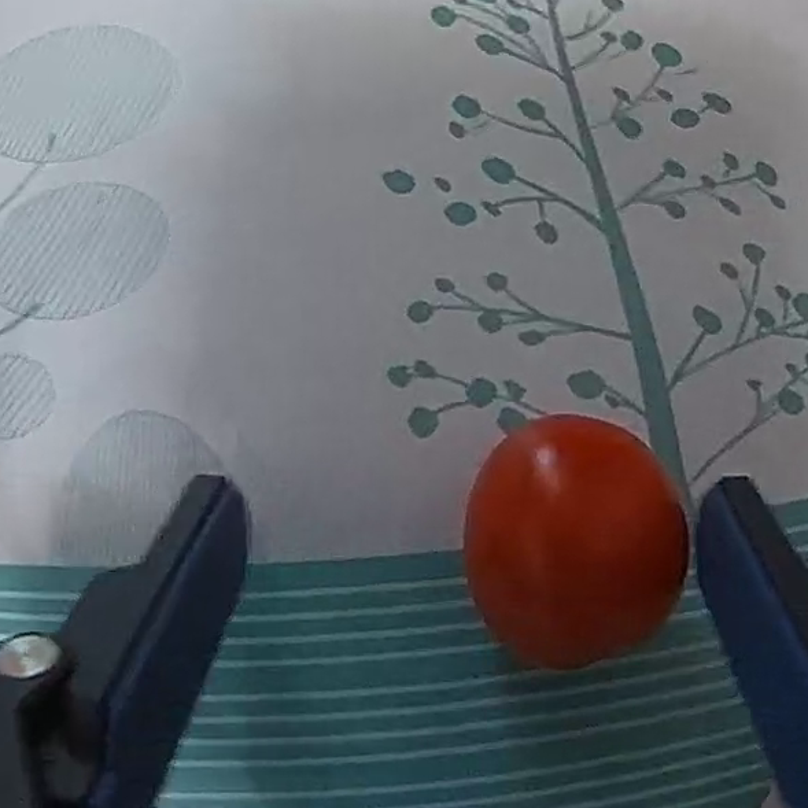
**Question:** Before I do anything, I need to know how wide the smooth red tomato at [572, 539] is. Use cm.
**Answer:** 3.2 centimeters

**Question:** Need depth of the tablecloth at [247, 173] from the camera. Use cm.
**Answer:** 15.2 centimeters

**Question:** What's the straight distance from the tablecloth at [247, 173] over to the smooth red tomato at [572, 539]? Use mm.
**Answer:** 88 millimeters

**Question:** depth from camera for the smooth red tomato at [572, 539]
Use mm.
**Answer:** 109 millimeters

